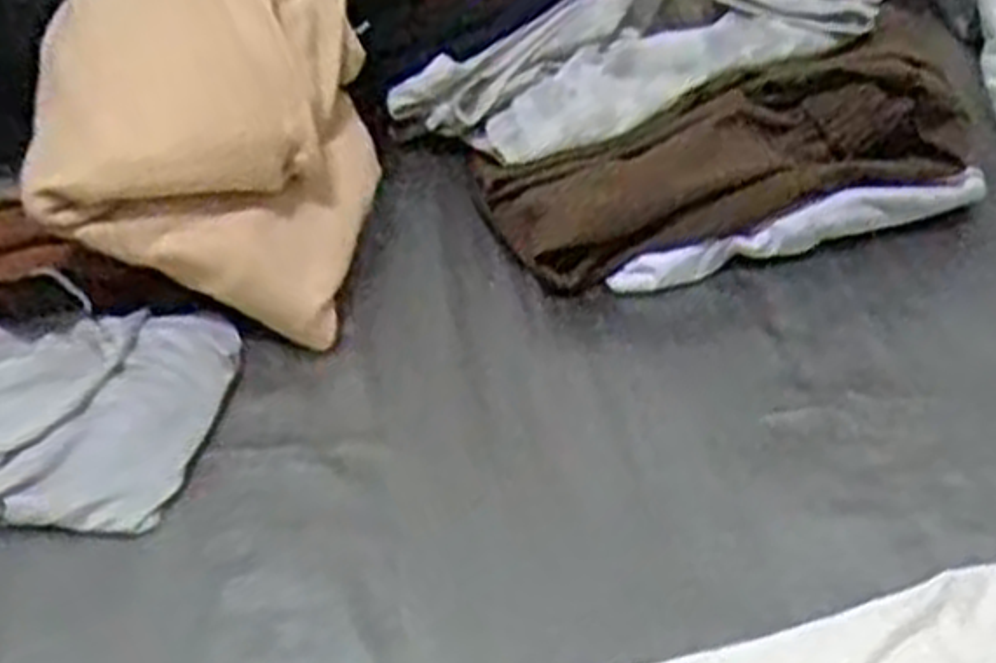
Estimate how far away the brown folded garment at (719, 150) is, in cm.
77.5
